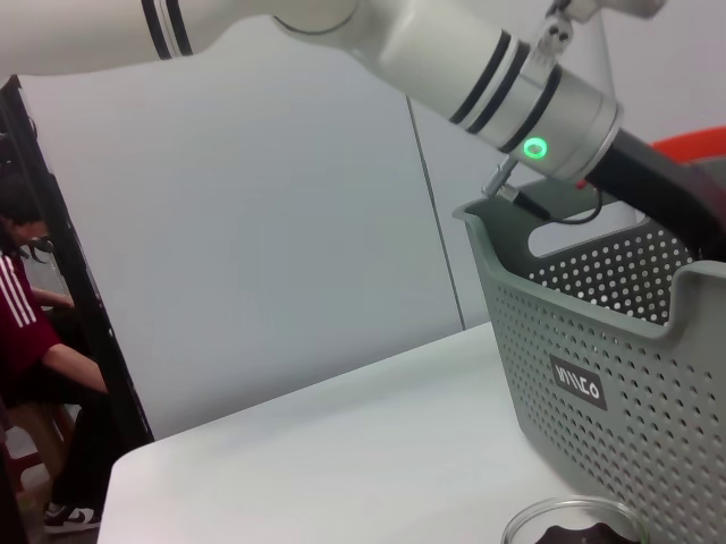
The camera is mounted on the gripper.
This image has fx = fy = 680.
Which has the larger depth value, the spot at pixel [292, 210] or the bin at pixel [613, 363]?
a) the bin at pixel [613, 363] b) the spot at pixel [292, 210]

b)

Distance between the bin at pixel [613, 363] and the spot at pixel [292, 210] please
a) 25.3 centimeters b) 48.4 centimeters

b)

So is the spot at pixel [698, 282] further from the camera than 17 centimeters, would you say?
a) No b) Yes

b)

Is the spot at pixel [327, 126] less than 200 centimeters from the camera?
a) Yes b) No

a)

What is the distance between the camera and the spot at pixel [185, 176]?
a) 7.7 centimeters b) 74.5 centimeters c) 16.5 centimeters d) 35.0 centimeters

b)

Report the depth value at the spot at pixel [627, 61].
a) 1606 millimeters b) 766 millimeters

b)

